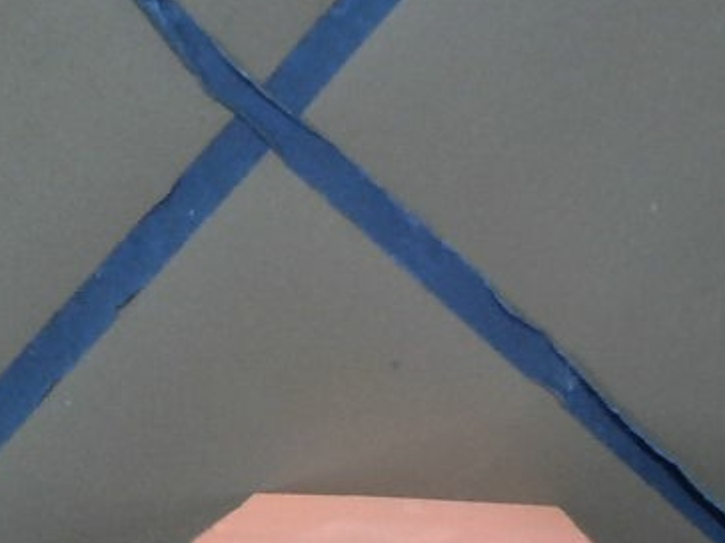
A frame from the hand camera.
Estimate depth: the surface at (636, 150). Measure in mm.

About 189 millimetres.

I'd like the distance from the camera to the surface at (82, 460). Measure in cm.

Around 19.0 centimetres.

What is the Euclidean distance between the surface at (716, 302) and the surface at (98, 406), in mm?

127 millimetres or so.

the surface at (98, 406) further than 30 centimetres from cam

no

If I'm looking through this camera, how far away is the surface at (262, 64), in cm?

19.4 centimetres.

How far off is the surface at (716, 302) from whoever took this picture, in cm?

Somewhere near 18.7 centimetres.

